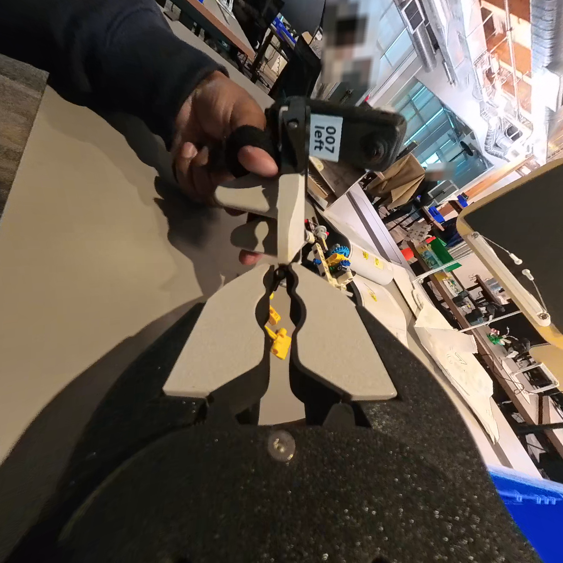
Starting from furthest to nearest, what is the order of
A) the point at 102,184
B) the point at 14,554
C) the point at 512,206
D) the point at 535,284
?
the point at 512,206, the point at 535,284, the point at 102,184, the point at 14,554

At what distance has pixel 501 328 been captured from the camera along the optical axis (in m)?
1.669

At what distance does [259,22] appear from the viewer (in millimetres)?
3208

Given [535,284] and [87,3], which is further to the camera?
[535,284]

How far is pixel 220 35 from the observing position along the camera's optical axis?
1376 mm

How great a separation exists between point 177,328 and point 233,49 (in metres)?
2.113

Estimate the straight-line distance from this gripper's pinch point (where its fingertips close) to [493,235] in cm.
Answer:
57.8

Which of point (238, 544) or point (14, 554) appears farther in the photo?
point (14, 554)

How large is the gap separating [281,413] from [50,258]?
0.577 ft

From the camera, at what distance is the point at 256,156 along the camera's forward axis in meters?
0.146

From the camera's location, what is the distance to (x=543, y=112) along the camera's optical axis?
133.36 inches

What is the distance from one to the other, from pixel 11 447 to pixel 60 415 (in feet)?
0.051

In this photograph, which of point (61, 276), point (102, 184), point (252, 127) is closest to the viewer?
point (61, 276)

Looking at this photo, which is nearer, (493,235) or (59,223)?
(59,223)

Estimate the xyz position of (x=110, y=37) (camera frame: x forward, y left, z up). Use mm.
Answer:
(167, 121, 172)

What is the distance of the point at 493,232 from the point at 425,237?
4.096 m

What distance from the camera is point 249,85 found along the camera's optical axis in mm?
609

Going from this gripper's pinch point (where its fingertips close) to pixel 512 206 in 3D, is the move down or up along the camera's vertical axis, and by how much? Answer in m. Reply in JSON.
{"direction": "up", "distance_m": 0.148}

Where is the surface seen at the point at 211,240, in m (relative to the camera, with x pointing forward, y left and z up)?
(0.223, 0.066, 0.039)

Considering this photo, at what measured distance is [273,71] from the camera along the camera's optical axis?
4519 mm

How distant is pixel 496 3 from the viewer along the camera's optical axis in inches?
143.99

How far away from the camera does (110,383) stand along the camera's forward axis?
121mm

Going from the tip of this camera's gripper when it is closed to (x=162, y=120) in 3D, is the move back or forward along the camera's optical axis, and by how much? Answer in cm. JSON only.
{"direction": "forward", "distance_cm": 4.8}

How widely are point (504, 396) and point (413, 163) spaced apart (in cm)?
297.3

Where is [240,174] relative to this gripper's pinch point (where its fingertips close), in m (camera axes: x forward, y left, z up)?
(0.024, 0.029, 0.067)

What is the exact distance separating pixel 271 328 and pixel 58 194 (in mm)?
179

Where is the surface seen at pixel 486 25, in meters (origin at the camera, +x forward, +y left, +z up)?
(4.148, -3.602, 4.503)
